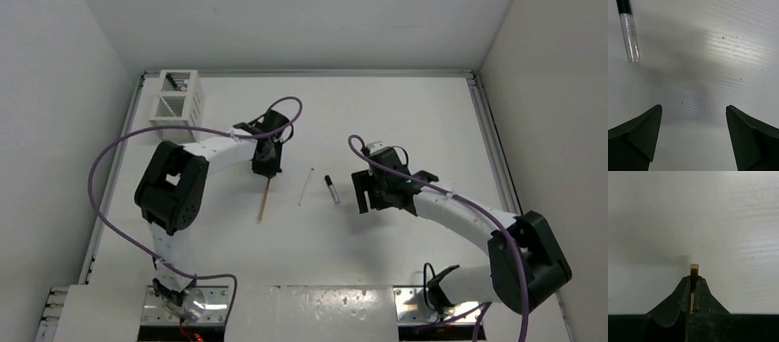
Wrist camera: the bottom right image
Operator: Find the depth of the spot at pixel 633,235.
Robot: 151 millimetres
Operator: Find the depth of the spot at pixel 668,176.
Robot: 130 millimetres
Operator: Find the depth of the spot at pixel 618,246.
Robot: 155 millimetres
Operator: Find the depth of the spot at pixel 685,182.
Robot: 131 millimetres
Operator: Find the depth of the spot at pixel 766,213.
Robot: 138 millimetres
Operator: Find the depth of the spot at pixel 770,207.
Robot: 136 millimetres
